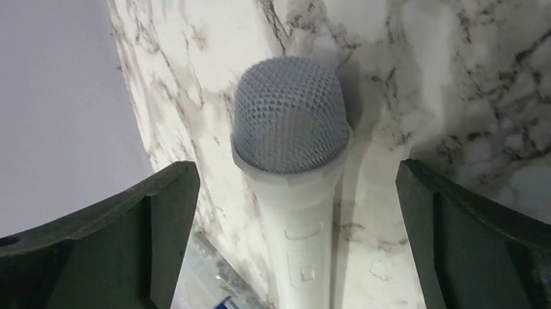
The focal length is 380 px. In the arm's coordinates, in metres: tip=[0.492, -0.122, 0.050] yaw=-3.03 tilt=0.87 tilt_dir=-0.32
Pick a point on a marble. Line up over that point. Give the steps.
Marble: pixel (461, 7)
Spot straight below the gripper: (297, 171)
Gap right in the picture ≈ 0.037 m
Gap up in the picture ≈ 0.064 m
Picture right, in the arm's axes = (cos(yaw), sin(yaw)) = (cos(-3.03), sin(-3.03)) = (-0.994, -0.111)
Picture up, in the arm's axes = (-sin(yaw), cos(yaw)) = (0.111, -0.994)
Move = gap right × picture right + gap up × picture up = 0.037 × (-0.994, -0.111) + 0.064 × (0.111, -0.994) = (-0.030, -0.068) m
Target = tip + move = (0.492, -0.122) + (-0.030, -0.068) = (0.462, -0.190) m
Distance to move = √((-0.030)² + (-0.068)²) = 0.074 m
Lined up to begin with (within 0.02 m)? 0.074 ≥ 0.02, so no
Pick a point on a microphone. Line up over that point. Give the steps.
Microphone: pixel (290, 138)
Spot straight below the gripper: (297, 171)
Gap right in the picture ≈ 0.003 m
Gap up in the picture ≈ 0.020 m
Picture right, in the arm's axes = (cos(yaw), sin(yaw)) = (cos(-3.03), sin(-3.03)) = (-0.994, -0.111)
Picture up, in the arm's axes = (-sin(yaw), cos(yaw)) = (0.111, -0.994)
Move = gap right × picture right + gap up × picture up = 0.003 × (-0.994, -0.111) + 0.020 × (0.111, -0.994) = (-0.001, -0.020) m
Target = tip + move = (0.492, -0.122) + (-0.001, -0.020) = (0.491, -0.142) m
Distance to move = √((-0.001)² + (-0.020)²) = 0.02002 m
Lined up to begin with (within 0.02 m)? 0.02002 ≥ 0.02, so no
